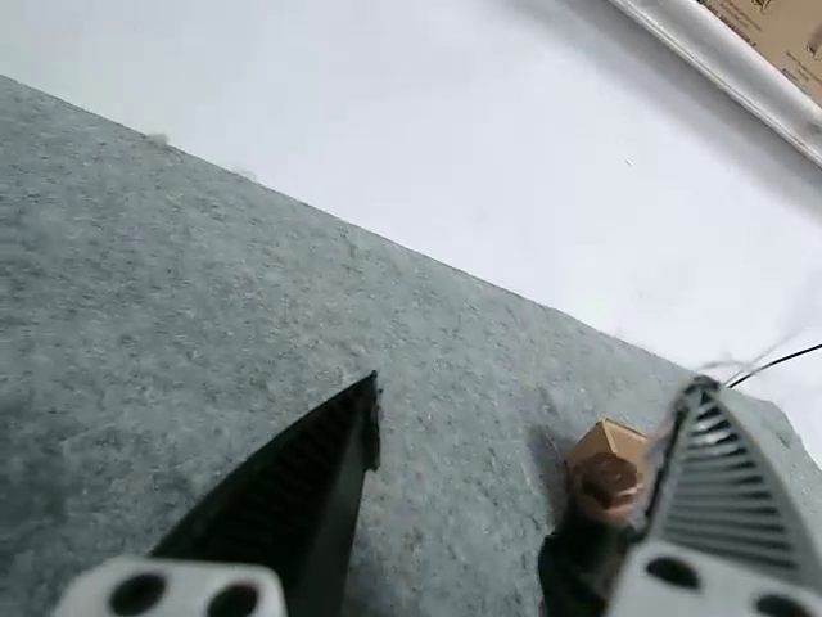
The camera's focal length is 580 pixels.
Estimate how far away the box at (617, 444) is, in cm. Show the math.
Physical span ≈ 4.3 cm
Edge pixels: (577, 442), (644, 447)
Span in pixels = √((644 - 577)² + (447 - 442)²) = 67 px
Depth = focal length × physical span / span in pixels = 580 × 4.3 / 67 = 37.2 cm
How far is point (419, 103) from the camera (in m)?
0.444
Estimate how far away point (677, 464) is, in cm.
10.2
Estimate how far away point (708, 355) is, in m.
0.692
